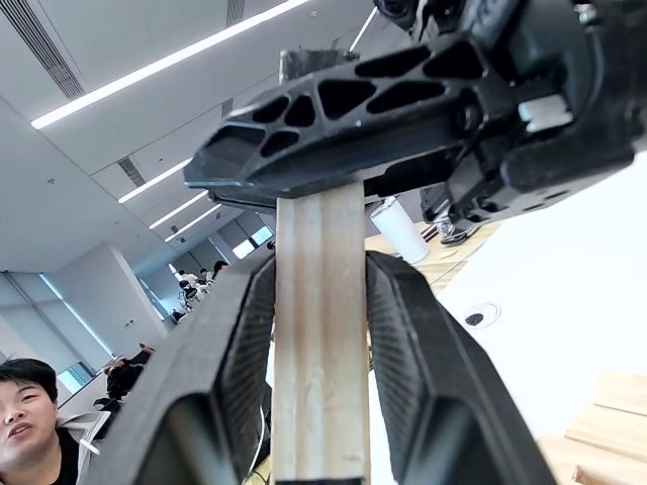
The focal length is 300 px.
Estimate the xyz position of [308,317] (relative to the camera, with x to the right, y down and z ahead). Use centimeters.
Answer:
(-0.4, 2.0, 9.2)

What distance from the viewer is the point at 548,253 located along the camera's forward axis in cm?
50.1

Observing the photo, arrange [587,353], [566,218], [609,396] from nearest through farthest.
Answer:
1. [609,396]
2. [587,353]
3. [566,218]

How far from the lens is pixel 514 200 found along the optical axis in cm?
8.5

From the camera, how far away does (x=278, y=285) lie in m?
0.09

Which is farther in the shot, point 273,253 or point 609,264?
point 609,264

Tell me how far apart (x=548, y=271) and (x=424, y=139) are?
0.50m

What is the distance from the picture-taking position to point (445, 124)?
0.08 m

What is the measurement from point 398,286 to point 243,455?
1.98 inches

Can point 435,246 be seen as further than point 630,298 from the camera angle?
Yes

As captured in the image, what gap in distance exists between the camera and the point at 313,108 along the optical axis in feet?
0.29

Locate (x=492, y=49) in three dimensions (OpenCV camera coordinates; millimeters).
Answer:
(46, -54, 83)

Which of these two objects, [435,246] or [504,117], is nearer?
[504,117]

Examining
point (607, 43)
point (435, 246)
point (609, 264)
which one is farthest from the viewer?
point (435, 246)

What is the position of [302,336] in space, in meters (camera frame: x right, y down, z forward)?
(-0.006, 0.026, 0.092)

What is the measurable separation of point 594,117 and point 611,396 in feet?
0.94

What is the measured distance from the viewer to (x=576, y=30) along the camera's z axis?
0.07 m

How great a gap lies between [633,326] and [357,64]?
0.40m

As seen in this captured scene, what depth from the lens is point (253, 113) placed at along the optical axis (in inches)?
3.61

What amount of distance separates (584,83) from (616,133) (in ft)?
0.05

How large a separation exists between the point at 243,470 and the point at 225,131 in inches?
3.50

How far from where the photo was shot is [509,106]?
0.08 meters

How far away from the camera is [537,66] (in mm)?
76
